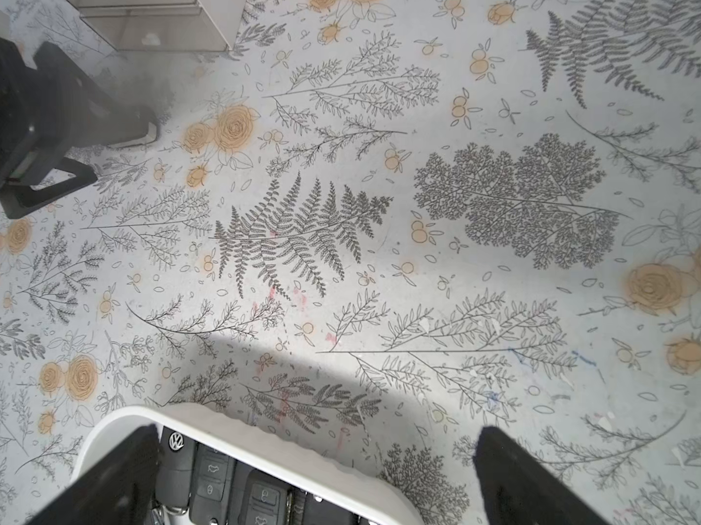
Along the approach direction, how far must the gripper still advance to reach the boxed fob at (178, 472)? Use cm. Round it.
Roughly 9 cm.

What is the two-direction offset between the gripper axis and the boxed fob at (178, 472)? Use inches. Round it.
You'd move 4 in to the left and 6 in down.

